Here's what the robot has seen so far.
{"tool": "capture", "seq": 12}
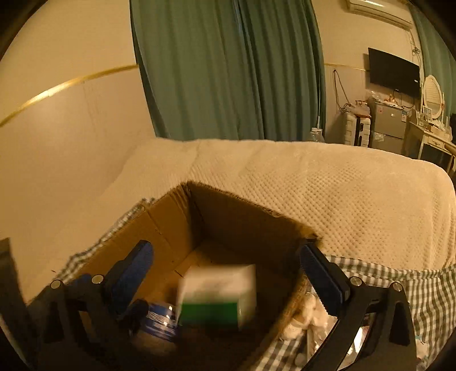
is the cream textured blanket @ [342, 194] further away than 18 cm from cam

Yes

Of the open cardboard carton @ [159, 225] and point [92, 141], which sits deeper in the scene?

point [92, 141]

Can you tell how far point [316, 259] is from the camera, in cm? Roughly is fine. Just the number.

8

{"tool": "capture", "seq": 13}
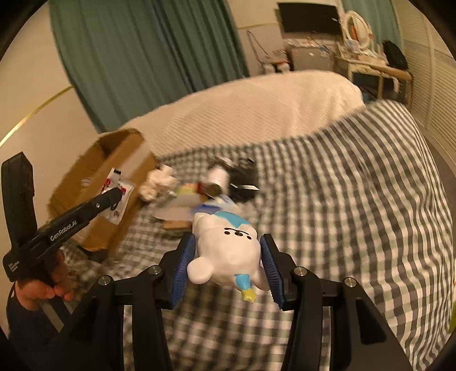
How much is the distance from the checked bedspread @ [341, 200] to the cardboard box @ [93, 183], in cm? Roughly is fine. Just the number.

39

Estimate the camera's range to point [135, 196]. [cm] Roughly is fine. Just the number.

34

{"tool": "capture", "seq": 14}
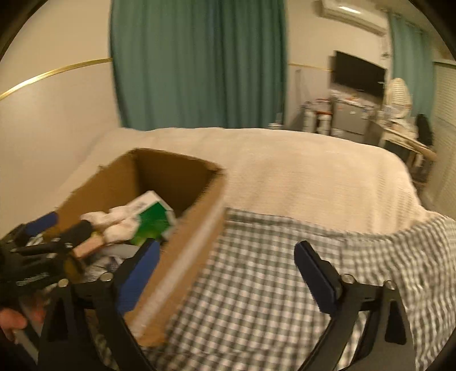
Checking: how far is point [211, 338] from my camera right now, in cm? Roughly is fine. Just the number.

18

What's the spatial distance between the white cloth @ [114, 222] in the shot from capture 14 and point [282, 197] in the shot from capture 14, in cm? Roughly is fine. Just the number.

32

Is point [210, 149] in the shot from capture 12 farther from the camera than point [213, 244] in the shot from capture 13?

Yes

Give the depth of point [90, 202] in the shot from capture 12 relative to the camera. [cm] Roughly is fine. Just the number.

61

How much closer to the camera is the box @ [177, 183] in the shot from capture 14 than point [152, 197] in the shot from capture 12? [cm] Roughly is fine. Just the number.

15

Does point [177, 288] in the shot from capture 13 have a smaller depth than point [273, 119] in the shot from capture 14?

Yes

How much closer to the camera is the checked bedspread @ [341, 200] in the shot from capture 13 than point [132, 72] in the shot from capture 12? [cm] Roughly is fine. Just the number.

44

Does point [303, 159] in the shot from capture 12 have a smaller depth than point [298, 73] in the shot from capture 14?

Yes

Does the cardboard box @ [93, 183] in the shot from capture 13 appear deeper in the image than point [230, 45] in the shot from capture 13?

No

